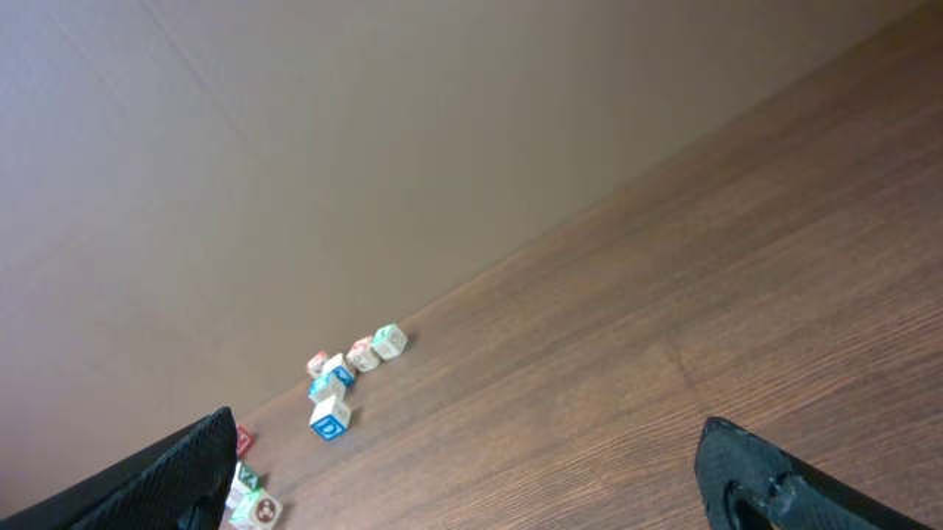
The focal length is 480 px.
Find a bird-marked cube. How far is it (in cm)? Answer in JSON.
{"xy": [332, 412], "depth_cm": 51.7}
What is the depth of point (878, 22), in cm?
54.2
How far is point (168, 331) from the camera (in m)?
0.681
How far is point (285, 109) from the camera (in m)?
0.562
